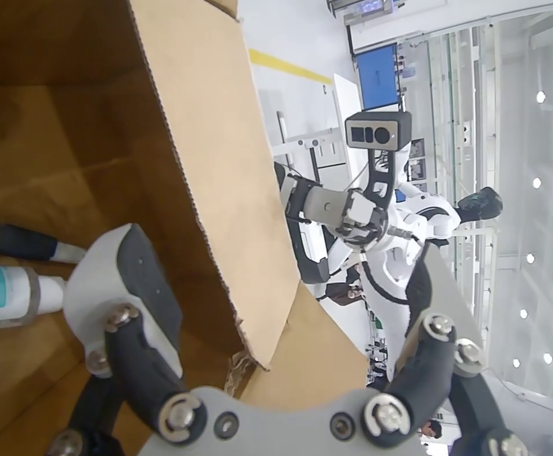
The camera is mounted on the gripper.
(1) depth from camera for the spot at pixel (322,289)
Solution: About 2.771 meters from the camera.
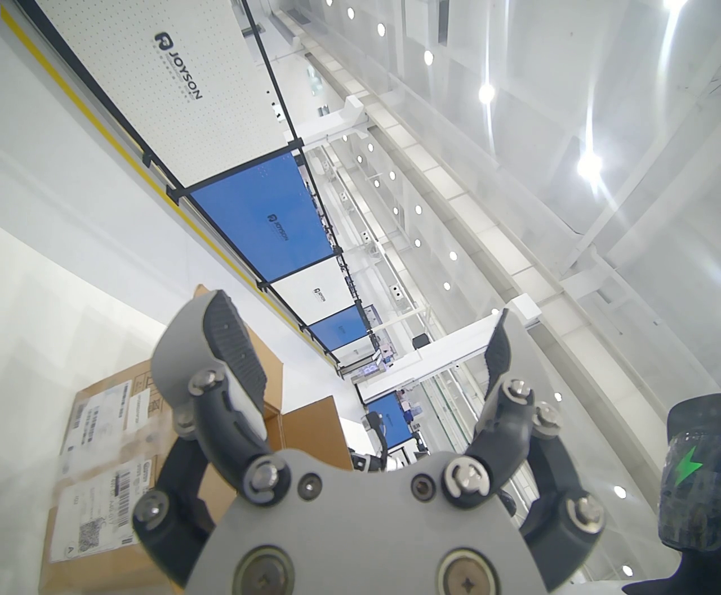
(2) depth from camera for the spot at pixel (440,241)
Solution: About 7.074 meters from the camera.
